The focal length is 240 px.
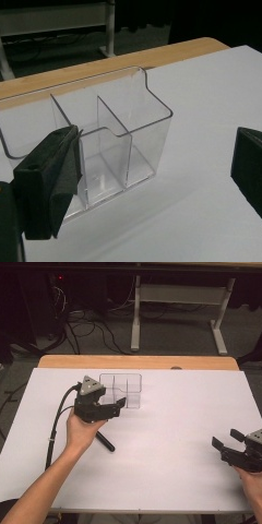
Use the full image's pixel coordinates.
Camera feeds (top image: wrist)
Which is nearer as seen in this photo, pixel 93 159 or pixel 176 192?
pixel 93 159

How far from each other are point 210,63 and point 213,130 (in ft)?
0.609

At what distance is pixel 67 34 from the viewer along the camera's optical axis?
6.642ft

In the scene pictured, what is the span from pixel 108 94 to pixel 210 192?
0.486ft

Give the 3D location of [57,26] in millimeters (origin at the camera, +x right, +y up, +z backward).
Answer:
(-482, 683, -1544)

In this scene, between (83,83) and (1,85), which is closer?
(83,83)

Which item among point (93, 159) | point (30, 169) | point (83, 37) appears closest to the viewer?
point (30, 169)

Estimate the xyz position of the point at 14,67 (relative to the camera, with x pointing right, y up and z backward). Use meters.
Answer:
(-0.795, 0.437, -1.613)

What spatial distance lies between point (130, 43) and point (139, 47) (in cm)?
10.3

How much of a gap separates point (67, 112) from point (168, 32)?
2383 mm

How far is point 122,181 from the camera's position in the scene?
225mm

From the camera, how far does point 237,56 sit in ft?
1.585

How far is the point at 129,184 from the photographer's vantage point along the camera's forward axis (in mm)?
236

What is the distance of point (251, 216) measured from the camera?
23.5cm

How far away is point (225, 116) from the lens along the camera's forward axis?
1.149 ft

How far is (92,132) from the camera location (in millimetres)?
155

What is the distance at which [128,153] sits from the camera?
0.646ft
